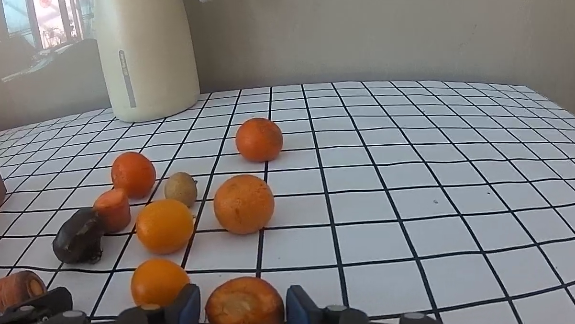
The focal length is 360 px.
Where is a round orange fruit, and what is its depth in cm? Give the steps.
Location: (242, 203)
Opposite edges: (213, 204), (274, 204)
Span in the image = 274 - 213 = 61 px
Physical span ≈ 3.8 cm
Depth = focal length × physical span / span in the image = 360 × 3.8 / 61 = 22.4 cm
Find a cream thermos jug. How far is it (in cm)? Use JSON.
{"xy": [141, 22], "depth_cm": 39.2}
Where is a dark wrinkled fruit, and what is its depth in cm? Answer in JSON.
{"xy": [78, 240], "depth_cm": 21.0}
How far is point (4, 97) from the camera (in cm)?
59.9
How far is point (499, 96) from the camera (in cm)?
41.9
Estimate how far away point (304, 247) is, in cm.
21.5
